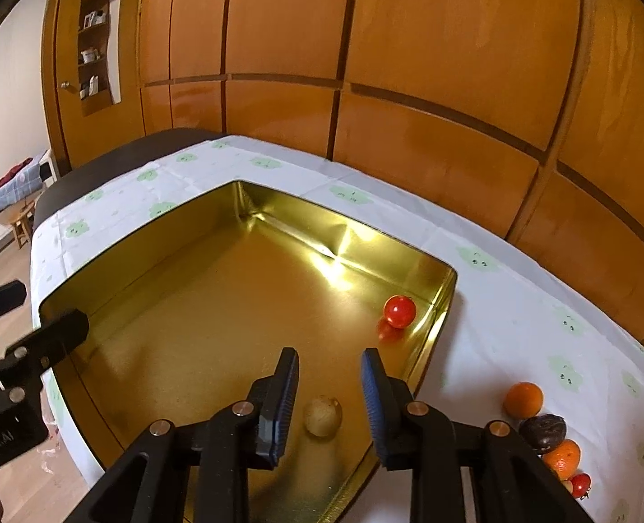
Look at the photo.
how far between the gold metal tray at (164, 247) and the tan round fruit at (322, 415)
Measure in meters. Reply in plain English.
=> 0.239 meters or so.
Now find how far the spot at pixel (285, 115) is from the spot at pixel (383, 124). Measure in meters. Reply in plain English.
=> 0.240 meters
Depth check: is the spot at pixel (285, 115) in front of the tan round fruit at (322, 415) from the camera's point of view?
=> No
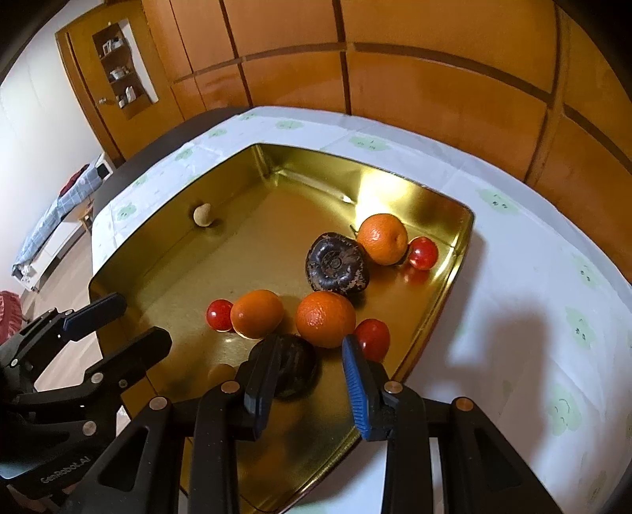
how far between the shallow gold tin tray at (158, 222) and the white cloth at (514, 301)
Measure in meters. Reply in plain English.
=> 0.379 meters or so.
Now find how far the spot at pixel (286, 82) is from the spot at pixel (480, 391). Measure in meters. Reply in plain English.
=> 0.686 meters
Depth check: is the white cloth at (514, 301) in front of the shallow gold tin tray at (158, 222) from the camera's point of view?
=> Yes
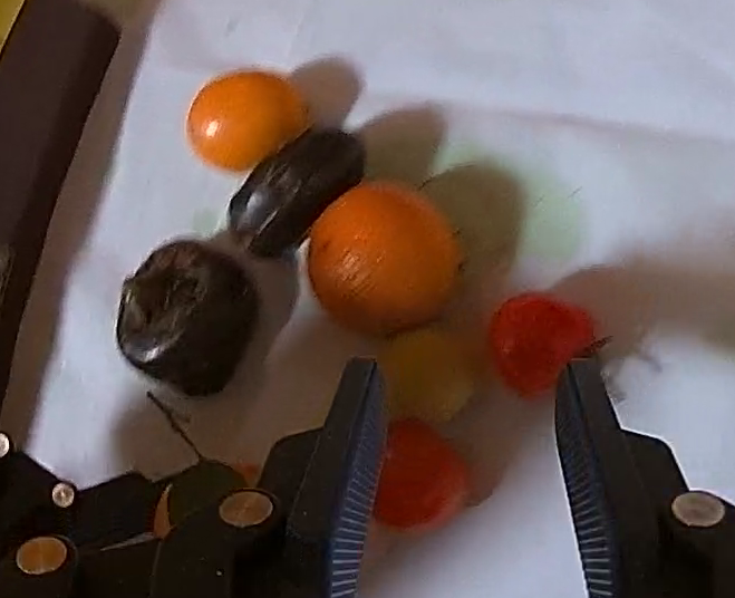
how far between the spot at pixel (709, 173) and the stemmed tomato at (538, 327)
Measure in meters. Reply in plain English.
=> 0.063 meters or so.
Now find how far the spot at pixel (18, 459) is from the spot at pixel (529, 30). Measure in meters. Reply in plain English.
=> 0.205 meters
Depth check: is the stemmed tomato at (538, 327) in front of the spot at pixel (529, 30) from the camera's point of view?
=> Yes
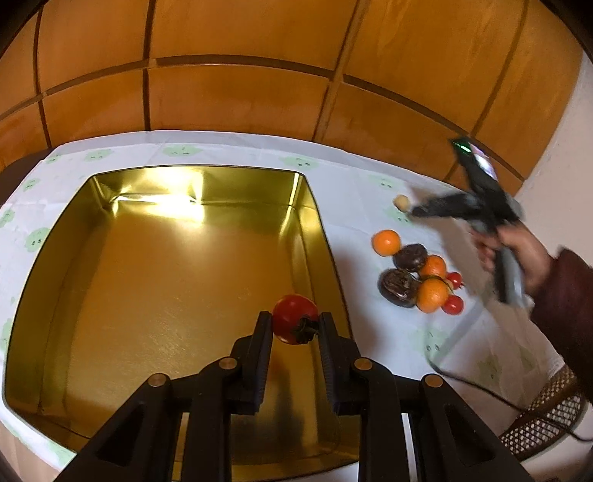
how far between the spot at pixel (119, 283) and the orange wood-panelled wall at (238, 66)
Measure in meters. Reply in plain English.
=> 0.412 meters or so.
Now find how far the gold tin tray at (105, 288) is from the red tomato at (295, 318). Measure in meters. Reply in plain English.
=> 0.195 meters
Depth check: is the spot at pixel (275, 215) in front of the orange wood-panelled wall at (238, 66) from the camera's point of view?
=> Yes
